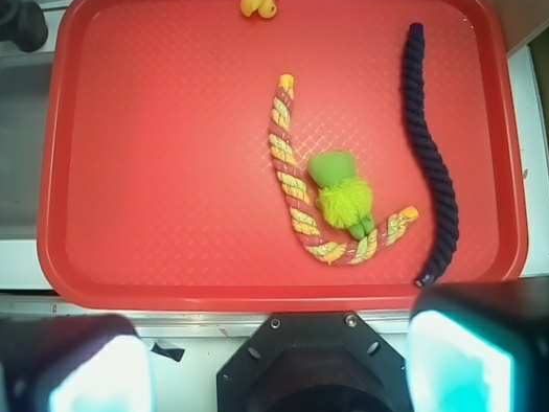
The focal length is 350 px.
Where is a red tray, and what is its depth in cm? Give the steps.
Location: (82, 129)
Edges: (45, 142), (517, 142)
Size in the image = 517 - 45 = 472 px
True size: about 41.0 cm
Depth = focal length * true size / size in the image = 350 * 41.0 / 472 = 30.4 cm
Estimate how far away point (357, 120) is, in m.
0.303
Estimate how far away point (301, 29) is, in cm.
31.1
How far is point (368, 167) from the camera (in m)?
0.299
